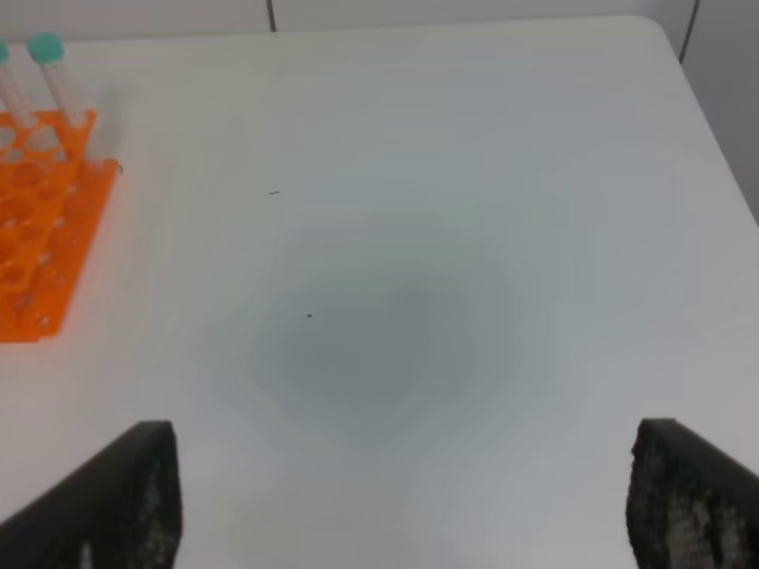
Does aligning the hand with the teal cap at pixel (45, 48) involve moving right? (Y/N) N.
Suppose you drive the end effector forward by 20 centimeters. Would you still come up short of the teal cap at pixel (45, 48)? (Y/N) Y.
